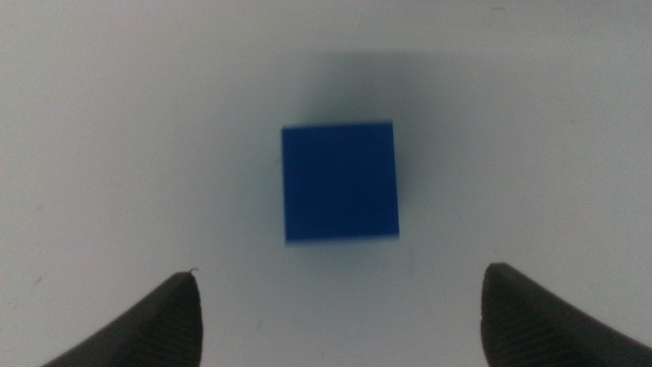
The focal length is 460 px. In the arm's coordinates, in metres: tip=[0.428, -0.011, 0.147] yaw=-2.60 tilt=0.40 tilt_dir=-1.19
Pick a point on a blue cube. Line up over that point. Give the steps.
Blue cube: pixel (338, 156)
Where the gripper would land: (318, 249)
Offset right in the picture ≈ 0.008 m
Offset up in the picture ≈ 0.046 m
Picture right, in the arm's axes = (cos(yaw), sin(yaw)) = (cos(-2.60), sin(-2.60)) = (-0.857, -0.516)
Picture up, in the arm's axes = (-sin(yaw), cos(yaw)) = (0.516, -0.857)
Move = offset right × picture right + offset up × picture up = 0.008 × (-0.857, -0.516) + 0.046 × (0.516, -0.857) = (0.017, -0.044) m
Target = tip + move = (0.428, -0.011) + (0.017, -0.044) = (0.445, -0.055) m
Distance to move = √(0.017² + (-0.044)²) = 0.047 m
Lined up before moving (within 0.02 m)? 0.047 ≥ 0.02, so no
